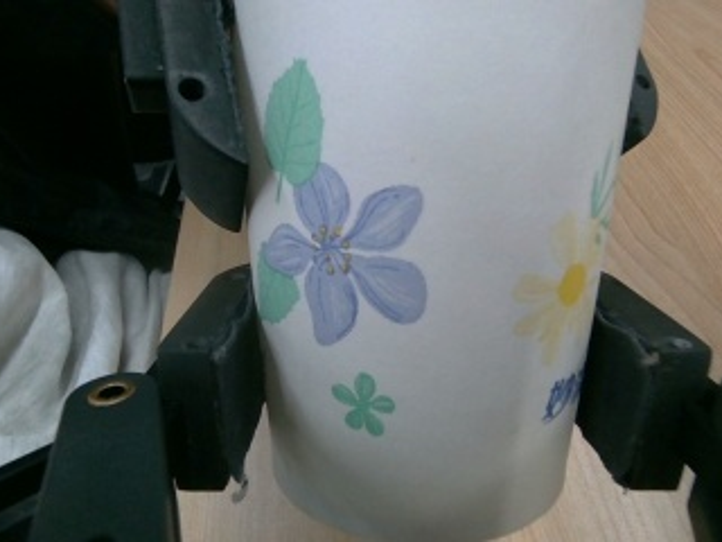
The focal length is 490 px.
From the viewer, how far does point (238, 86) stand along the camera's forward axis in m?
0.069

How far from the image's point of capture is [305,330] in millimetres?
70

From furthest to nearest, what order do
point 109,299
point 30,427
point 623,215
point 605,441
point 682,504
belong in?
point 109,299
point 623,215
point 30,427
point 682,504
point 605,441

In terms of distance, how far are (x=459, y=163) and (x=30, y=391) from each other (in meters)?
0.226

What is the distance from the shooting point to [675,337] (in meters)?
0.069

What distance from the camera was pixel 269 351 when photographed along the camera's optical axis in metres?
0.078

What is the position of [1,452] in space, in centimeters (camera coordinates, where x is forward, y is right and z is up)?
(18.1, -13.2, -6.7)

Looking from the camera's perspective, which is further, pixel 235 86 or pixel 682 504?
pixel 682 504

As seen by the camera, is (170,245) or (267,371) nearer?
(267,371)

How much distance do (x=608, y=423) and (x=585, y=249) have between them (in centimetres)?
3.0

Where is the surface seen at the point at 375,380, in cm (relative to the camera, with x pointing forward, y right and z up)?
(6.7, 0.2, -1.5)

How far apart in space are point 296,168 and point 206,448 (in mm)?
41

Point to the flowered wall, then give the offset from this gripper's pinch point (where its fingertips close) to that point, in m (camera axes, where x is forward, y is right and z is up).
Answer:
[434,170], offset (-0.056, -0.002, 0.018)

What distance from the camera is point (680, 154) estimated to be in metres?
0.259

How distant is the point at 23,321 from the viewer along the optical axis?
0.793 ft

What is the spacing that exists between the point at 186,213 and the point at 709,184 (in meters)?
0.297

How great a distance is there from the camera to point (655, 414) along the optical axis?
6.8cm

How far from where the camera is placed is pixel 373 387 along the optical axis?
6.8 cm
